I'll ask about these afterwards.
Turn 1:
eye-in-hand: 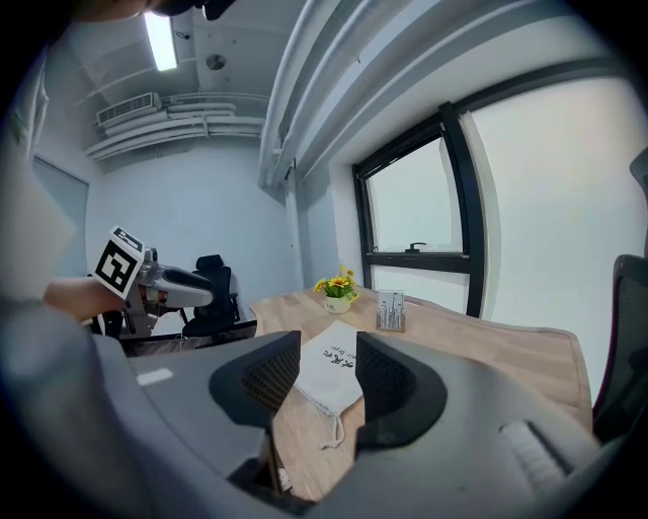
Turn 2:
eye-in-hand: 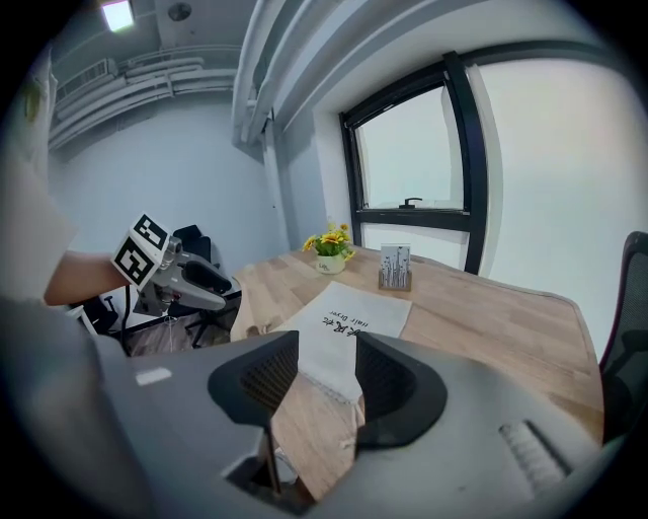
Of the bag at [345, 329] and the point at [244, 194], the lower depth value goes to the bag at [345, 329].
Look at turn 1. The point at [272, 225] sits 2.1 m from the camera.
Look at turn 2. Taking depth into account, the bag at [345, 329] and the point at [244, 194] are 2.0 m apart.
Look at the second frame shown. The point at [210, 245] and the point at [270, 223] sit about 0.8 m from each other.
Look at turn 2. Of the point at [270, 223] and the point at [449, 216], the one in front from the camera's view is the point at [449, 216].
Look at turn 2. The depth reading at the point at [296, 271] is 0.7 m.
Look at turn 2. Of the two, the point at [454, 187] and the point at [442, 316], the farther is the point at [454, 187].
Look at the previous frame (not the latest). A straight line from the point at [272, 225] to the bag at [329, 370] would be 2.0 m long.
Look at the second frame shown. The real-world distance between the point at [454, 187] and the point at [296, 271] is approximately 1.0 m.
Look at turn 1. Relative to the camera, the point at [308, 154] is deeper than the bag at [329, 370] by 1.1 m.
